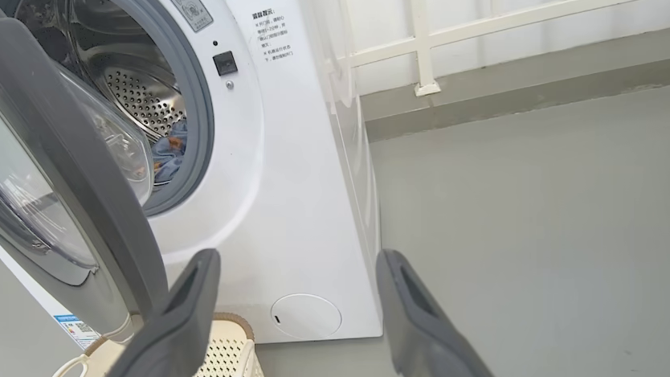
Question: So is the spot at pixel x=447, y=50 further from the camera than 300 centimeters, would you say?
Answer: no

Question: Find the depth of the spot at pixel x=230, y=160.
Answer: Approximately 46.4 centimeters.

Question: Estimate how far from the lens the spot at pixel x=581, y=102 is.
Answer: The spot at pixel x=581, y=102 sits about 114.7 centimeters away.

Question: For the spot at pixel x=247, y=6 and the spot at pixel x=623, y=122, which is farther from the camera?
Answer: Probably the spot at pixel x=623, y=122.

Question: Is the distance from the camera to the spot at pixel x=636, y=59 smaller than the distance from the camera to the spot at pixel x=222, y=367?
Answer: no

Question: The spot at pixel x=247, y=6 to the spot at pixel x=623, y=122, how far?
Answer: I'd say 100.1 centimeters.

